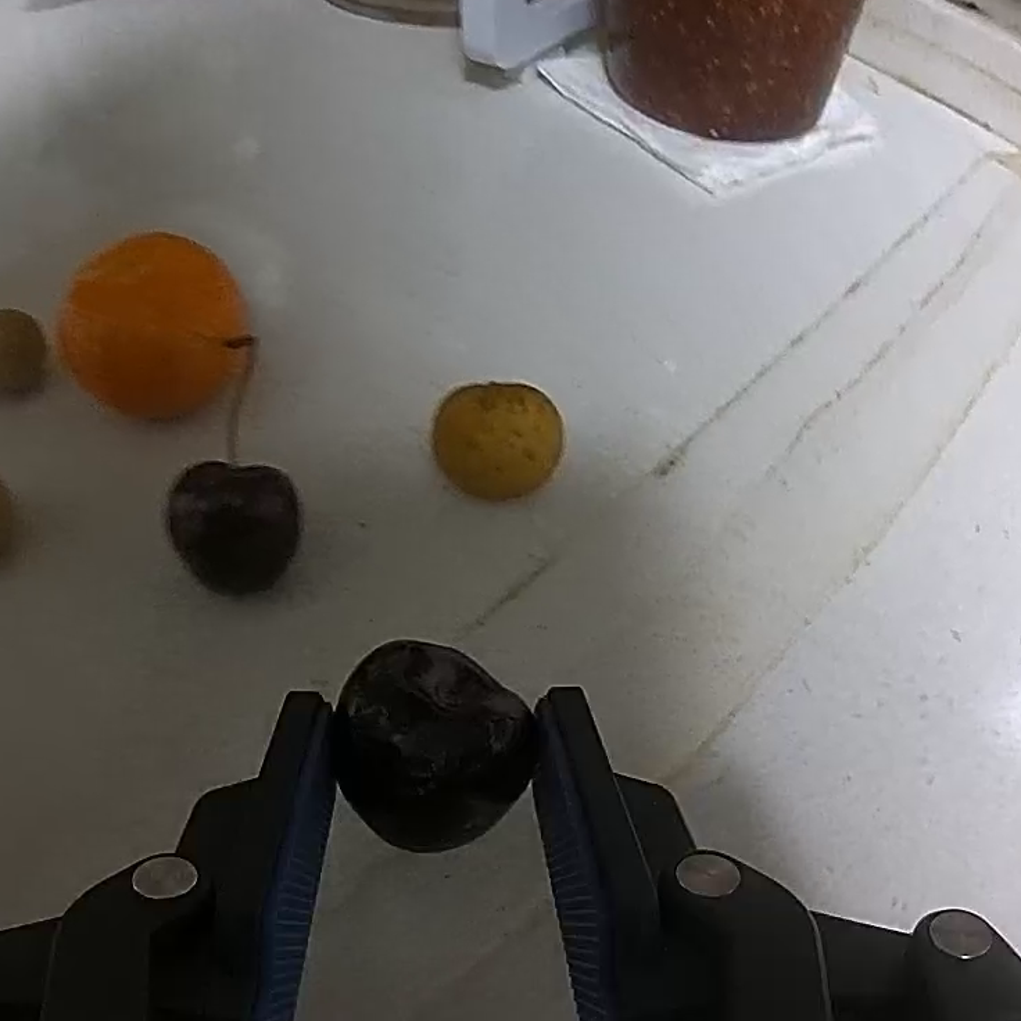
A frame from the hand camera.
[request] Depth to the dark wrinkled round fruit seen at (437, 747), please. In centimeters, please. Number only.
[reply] 11.1
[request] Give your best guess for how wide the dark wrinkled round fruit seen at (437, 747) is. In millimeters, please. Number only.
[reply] 29
